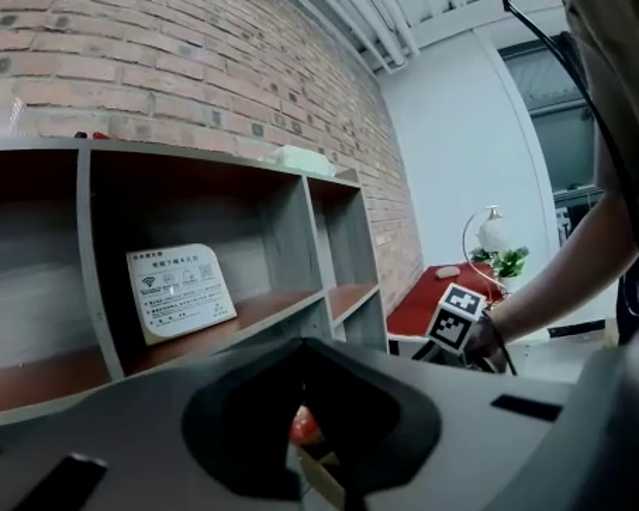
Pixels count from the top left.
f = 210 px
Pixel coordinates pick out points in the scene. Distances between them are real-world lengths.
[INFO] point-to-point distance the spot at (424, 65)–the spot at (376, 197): 176.1 centimetres
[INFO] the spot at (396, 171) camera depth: 151.5 centimetres
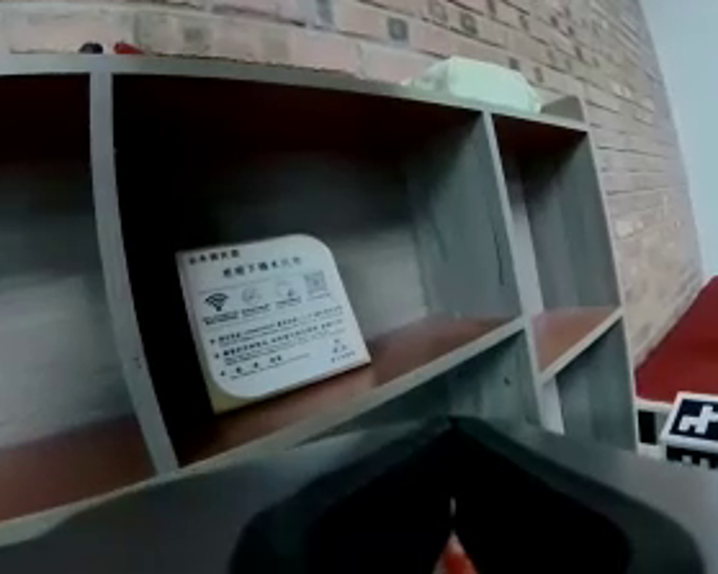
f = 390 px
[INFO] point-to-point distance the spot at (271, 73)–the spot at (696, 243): 193.4 centimetres
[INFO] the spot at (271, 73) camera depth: 22.3 centimetres
